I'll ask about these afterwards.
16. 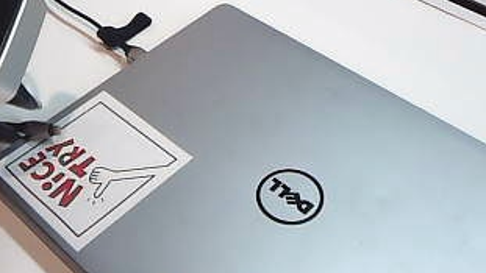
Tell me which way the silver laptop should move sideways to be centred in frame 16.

left

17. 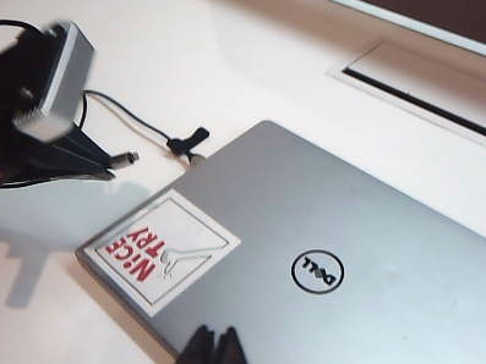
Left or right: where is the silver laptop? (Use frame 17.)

right

